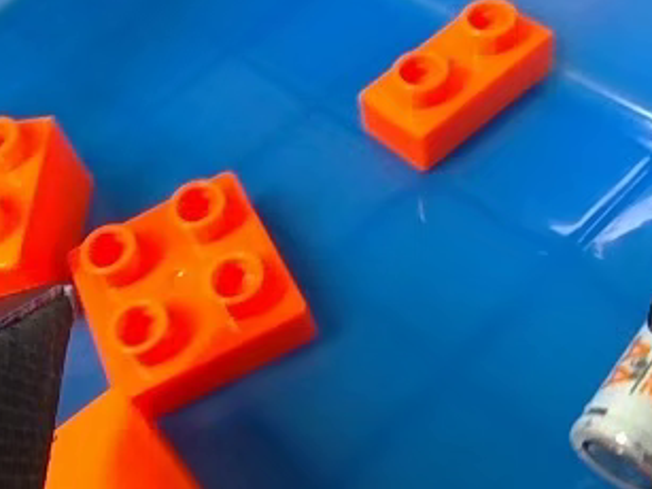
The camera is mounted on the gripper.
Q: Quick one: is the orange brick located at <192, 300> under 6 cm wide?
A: Yes
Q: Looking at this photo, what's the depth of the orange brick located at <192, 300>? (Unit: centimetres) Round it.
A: 13 cm
